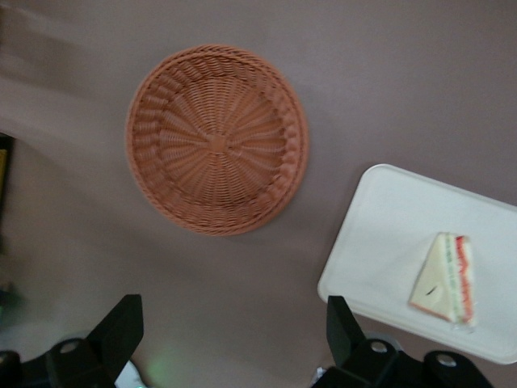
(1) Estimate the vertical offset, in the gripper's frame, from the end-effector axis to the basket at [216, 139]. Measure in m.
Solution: Move 0.089 m up.
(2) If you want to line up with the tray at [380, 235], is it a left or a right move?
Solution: That's right.
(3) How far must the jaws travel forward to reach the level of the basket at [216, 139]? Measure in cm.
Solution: The basket at [216, 139] is 38.4 cm ahead.
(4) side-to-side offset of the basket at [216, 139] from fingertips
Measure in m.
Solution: 0.061 m to the left, approximately.
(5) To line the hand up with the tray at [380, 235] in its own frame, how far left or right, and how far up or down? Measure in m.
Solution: Go 0.221 m to the right and 0.074 m down.
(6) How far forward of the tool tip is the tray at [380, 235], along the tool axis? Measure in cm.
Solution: 36.6 cm in the pointing direction.
